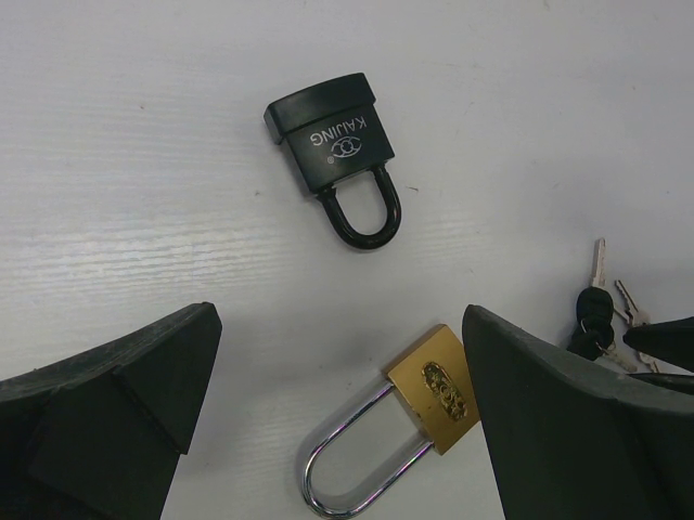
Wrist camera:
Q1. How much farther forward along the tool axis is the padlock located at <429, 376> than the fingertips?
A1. 1.5 cm

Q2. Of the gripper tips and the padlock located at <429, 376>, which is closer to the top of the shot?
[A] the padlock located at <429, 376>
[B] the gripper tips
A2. B

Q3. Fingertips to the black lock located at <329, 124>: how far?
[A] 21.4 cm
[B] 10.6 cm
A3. B

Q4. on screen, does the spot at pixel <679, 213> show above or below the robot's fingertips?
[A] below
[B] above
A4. B

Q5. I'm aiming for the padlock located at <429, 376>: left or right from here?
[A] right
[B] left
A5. A

